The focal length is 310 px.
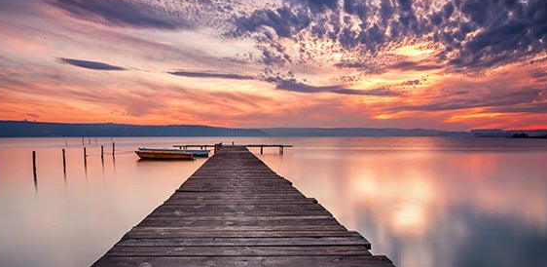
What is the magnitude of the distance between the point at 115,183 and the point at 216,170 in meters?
11.7

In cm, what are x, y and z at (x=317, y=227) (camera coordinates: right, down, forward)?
(68, 150, 492)

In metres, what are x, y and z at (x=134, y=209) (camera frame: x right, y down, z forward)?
(-6.63, 3.61, 13.97)

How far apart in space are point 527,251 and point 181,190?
33.5ft

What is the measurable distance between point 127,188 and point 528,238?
19428 mm

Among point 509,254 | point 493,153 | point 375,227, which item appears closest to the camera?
point 509,254

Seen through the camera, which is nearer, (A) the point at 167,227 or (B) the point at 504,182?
(A) the point at 167,227

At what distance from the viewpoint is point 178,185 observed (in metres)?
19.8

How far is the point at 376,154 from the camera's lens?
179 feet

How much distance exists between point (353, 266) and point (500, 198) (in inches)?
713

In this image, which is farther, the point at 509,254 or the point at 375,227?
the point at 375,227

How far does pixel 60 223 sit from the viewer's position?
450 inches

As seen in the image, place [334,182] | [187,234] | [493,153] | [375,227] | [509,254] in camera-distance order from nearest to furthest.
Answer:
[187,234], [509,254], [375,227], [334,182], [493,153]

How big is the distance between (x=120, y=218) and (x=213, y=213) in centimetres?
863

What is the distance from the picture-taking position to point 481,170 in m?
30.5

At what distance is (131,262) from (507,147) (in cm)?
9305

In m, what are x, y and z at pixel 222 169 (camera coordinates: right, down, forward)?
(-2.39, 1.65, 13.84)

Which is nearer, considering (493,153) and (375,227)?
(375,227)

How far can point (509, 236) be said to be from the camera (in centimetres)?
1106

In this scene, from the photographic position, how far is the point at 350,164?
35.8 meters

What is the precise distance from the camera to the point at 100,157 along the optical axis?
4361 cm

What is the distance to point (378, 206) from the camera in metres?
15.2

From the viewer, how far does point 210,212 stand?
5.87 meters
